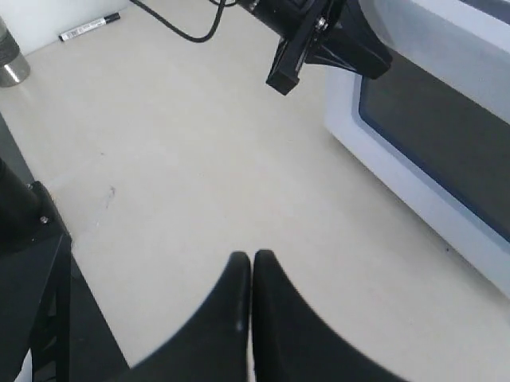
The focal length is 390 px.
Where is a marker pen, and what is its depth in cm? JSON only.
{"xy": [90, 26], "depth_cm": 87.7}
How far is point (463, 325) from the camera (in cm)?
40.4
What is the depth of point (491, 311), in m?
0.41
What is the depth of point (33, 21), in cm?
81.6
